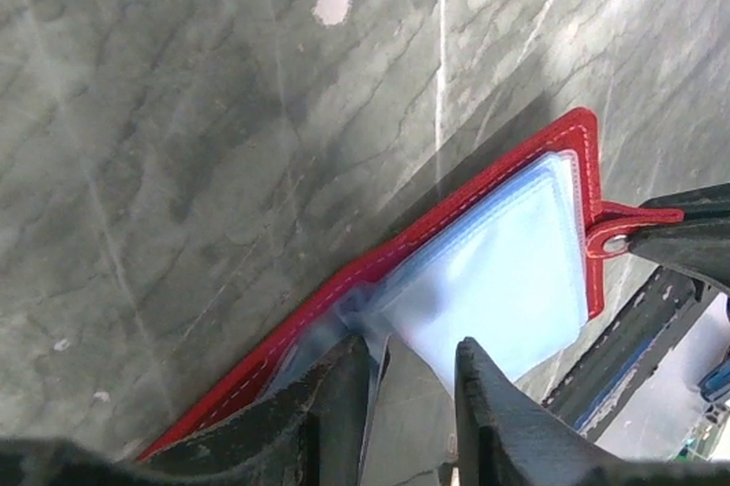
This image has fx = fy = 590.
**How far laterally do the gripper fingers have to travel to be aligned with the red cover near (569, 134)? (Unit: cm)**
Right 4.1 cm.

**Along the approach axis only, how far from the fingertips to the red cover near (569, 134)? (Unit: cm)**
4.3 cm.

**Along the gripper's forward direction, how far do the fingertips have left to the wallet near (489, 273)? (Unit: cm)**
1.8 cm.

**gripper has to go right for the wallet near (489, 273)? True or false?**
True.

